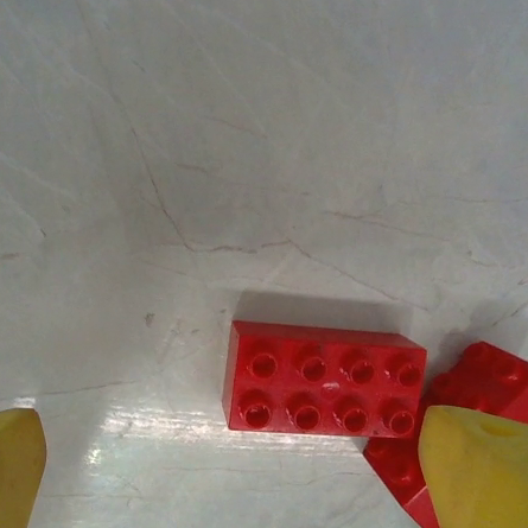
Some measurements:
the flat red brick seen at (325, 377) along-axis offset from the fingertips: 47 mm
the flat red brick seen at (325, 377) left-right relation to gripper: right
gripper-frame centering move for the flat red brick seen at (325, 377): right 30 mm; down 26 mm
